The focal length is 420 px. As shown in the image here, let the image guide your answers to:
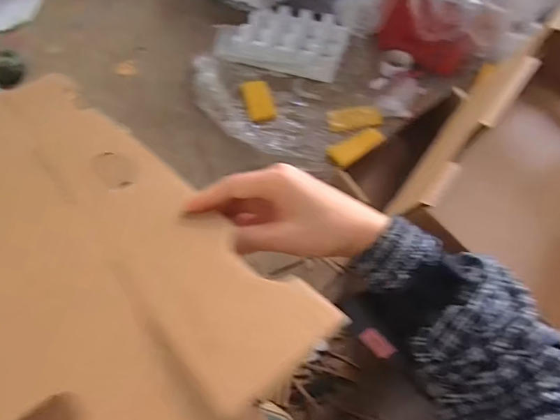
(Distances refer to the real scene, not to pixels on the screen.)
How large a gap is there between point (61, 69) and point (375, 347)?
1.394 m

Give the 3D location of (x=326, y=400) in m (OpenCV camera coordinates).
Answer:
(0.083, 0.338, 0.744)

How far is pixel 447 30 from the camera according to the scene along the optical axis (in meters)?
1.088

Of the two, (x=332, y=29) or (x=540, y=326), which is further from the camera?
(x=332, y=29)

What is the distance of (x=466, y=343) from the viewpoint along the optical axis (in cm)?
27.4

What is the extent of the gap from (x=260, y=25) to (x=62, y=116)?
0.903m

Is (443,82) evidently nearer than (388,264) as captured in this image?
No

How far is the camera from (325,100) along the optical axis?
1203 millimetres

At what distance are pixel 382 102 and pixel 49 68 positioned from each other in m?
1.041

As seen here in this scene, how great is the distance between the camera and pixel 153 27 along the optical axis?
141.5 cm

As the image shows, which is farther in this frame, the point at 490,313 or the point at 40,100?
the point at 40,100

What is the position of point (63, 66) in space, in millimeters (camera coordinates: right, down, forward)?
(-699, -462, 1349)

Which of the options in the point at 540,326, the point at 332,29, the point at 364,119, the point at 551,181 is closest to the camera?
the point at 540,326

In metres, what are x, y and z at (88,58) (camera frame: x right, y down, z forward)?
(-0.638, -0.505, 1.394)

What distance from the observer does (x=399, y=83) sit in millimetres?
1174

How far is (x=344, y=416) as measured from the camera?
750mm

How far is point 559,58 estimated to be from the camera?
522 millimetres

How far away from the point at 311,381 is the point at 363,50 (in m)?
0.848

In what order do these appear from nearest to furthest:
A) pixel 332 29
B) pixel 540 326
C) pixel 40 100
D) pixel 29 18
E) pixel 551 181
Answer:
pixel 540 326
pixel 551 181
pixel 40 100
pixel 332 29
pixel 29 18

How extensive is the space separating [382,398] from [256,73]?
0.905 metres

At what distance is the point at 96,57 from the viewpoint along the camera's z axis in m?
1.398

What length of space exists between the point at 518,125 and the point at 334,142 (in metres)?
0.557

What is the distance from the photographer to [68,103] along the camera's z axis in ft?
1.842
